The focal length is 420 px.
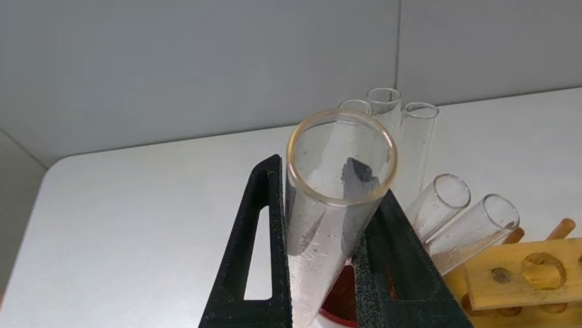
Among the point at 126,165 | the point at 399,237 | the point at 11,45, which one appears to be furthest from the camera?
the point at 126,165

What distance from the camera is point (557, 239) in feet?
0.830

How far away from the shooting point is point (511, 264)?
249mm

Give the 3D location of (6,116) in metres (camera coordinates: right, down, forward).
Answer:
(-0.297, -0.049, 0.429)

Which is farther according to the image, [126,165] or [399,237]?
[126,165]

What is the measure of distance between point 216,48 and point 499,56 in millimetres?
254

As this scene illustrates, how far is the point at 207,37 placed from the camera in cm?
35.8

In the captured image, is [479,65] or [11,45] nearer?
[11,45]

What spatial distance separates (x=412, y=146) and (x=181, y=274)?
10.01 inches

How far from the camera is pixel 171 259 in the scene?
392 mm

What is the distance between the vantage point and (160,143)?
48.3 cm

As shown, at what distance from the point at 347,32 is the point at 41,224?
1.227ft

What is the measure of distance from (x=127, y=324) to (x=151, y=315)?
0.023m

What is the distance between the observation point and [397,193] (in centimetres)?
39.2

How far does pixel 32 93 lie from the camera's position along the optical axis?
15.84 inches

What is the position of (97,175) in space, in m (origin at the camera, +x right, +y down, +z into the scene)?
(-0.221, 0.013, 0.472)

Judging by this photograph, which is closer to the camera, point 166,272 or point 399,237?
point 399,237

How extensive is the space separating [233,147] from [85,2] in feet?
0.650

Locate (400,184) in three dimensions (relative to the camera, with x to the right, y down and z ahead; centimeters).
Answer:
(10.2, 2.0, 39.7)

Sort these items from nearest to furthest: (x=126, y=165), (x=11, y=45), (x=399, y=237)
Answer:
(x=399, y=237)
(x=11, y=45)
(x=126, y=165)

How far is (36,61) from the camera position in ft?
1.215

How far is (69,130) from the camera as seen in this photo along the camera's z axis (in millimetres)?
453

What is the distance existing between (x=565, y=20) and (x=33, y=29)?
439mm
